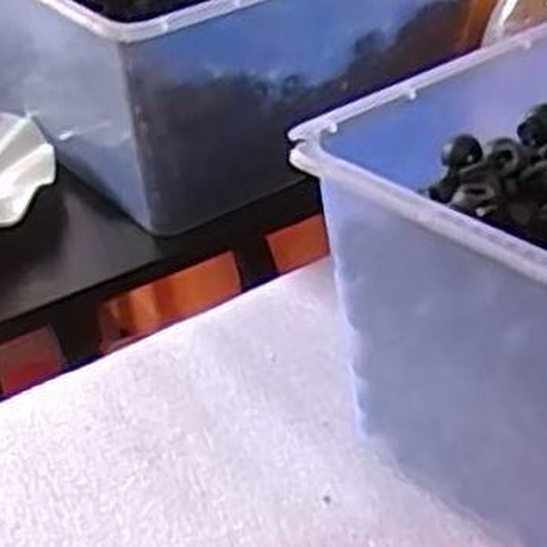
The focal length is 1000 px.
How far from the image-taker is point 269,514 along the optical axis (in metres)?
0.415

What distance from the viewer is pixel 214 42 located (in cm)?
54.8

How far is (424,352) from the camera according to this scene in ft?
1.267

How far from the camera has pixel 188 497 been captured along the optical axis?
42.6 centimetres

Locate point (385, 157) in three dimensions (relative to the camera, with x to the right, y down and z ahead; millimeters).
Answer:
(45, -47, 409)

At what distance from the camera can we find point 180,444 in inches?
17.75

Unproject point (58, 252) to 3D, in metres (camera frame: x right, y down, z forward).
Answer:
(-0.129, -0.012, 0.599)

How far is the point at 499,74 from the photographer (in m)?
0.443

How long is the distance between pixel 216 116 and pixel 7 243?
0.471ft

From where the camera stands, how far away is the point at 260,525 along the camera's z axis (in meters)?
0.410

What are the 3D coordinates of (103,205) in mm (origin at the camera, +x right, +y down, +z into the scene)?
(-108, -43, 637)

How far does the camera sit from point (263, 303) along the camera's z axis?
0.538 meters

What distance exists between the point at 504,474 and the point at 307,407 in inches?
4.48

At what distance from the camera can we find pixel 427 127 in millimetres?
420

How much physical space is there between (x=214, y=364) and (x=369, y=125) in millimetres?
158

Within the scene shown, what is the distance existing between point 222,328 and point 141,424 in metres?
0.079
